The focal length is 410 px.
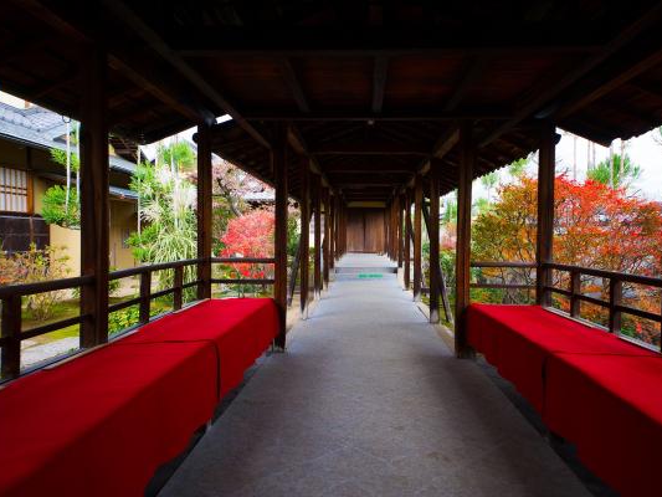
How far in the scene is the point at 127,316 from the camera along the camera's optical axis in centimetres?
786

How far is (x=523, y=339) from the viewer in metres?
3.36

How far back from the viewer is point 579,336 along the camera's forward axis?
3.40 meters

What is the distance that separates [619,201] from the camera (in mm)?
7980

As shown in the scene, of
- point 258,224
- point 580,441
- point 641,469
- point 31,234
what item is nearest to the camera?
point 641,469

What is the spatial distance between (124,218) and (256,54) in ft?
43.1

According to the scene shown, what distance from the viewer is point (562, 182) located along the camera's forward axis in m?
8.55

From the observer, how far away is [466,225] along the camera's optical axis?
5.19 meters

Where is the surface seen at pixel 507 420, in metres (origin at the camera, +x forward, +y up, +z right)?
(3.38, -1.44, 1.47)

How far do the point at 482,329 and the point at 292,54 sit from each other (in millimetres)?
3427

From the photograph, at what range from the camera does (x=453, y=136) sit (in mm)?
6024

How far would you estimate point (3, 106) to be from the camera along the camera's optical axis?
34.8ft

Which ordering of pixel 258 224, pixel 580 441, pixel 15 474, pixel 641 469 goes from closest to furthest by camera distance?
pixel 15 474 → pixel 641 469 → pixel 580 441 → pixel 258 224

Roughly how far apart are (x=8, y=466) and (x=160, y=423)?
87 centimetres

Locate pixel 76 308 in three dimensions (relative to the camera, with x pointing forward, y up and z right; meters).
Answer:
(9.53, -1.39, -5.88)

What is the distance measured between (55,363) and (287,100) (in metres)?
3.38

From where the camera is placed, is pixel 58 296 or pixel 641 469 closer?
pixel 641 469

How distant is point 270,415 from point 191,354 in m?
1.10

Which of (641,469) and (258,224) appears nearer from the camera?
(641,469)

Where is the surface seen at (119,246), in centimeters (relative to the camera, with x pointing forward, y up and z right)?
(1398, 6, -716)

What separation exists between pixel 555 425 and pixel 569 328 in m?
1.24

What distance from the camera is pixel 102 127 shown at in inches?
120

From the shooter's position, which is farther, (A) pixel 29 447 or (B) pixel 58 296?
(B) pixel 58 296
